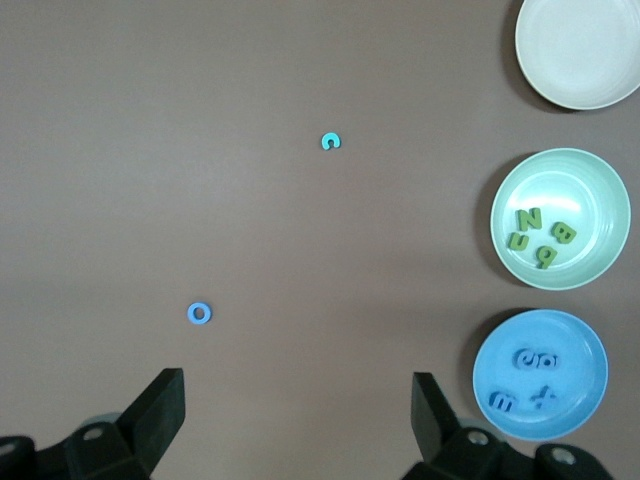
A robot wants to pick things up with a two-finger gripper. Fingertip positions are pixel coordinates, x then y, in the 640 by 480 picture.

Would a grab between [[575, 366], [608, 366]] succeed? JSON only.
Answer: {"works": true}

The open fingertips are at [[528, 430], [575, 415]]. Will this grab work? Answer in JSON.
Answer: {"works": false, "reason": "too_narrow"}

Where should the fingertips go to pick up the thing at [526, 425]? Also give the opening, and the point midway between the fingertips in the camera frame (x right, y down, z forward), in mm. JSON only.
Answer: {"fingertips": [[571, 374], [611, 374]], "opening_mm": 61, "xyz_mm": [403, 196, 577]}

